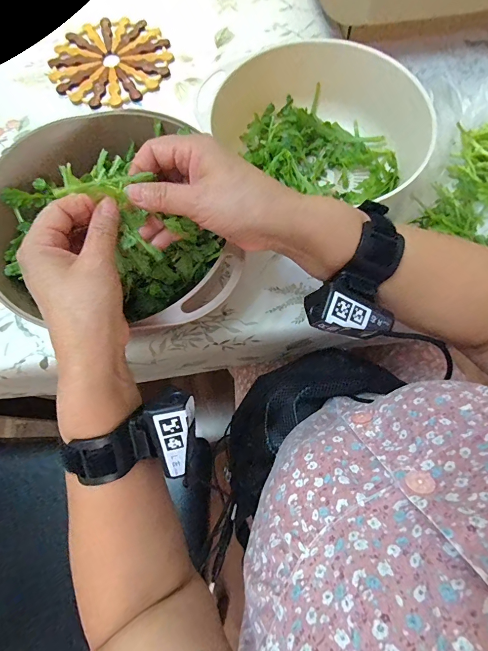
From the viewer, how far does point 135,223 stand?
272 mm

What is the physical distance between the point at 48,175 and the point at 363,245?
343 mm

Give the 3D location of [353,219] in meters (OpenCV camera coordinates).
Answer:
(0.081, -0.079, 0.253)

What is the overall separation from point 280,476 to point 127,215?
236 mm

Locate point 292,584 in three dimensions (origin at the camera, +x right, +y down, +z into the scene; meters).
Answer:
(0.028, 0.149, 0.197)

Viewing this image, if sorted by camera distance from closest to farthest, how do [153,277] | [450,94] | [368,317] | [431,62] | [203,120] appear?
[368,317] < [153,277] < [203,120] < [450,94] < [431,62]

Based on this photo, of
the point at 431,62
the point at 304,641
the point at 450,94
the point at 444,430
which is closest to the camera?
the point at 304,641

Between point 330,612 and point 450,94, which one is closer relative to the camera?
point 330,612

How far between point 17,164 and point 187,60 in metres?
0.35

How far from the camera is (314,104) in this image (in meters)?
0.47

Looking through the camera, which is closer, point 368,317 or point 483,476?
point 483,476

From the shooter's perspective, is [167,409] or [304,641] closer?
[304,641]

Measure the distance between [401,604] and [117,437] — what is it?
7.56 inches

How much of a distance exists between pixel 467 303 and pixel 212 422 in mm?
913

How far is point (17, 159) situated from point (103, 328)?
255 millimetres

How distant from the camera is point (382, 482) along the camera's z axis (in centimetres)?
22.2

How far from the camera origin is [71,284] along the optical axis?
219mm

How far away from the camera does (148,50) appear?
544 millimetres

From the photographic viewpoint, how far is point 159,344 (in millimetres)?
391

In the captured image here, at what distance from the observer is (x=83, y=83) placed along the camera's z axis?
52.2 centimetres

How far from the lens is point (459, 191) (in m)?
0.44

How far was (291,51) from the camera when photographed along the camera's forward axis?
435 mm

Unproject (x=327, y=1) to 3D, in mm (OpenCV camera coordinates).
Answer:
(121, -470, 495)
